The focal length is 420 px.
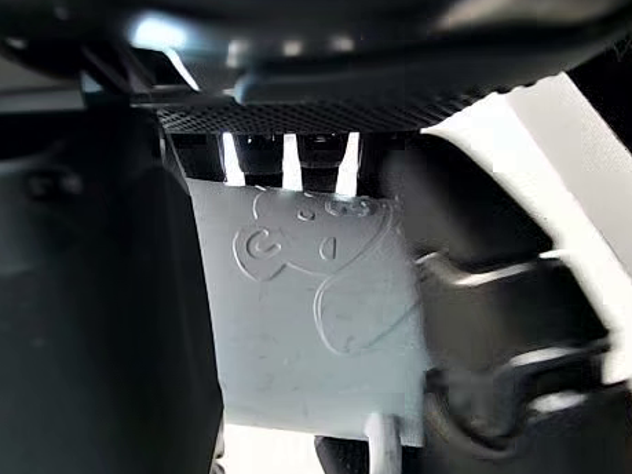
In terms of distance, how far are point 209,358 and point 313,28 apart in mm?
50

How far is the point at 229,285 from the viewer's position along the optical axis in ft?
0.312

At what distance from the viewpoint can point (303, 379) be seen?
92mm

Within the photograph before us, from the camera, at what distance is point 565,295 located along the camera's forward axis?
0.214 feet

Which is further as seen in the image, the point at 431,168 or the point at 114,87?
the point at 431,168

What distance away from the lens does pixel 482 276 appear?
71 mm

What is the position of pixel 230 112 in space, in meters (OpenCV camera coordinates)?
(-0.015, -0.021, 0.070)

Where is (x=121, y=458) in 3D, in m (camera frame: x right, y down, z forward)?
(-0.024, 0.028, 0.049)

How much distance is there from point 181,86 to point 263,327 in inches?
2.14

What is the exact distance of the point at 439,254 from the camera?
75 millimetres

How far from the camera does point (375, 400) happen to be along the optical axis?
3.66 inches

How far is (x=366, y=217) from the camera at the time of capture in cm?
9.9

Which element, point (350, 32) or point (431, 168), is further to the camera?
point (431, 168)

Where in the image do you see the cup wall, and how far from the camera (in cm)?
[307,323], 9.3 cm

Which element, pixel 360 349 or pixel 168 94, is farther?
pixel 360 349

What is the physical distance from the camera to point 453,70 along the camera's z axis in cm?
5.2

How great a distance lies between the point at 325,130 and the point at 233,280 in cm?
4.0
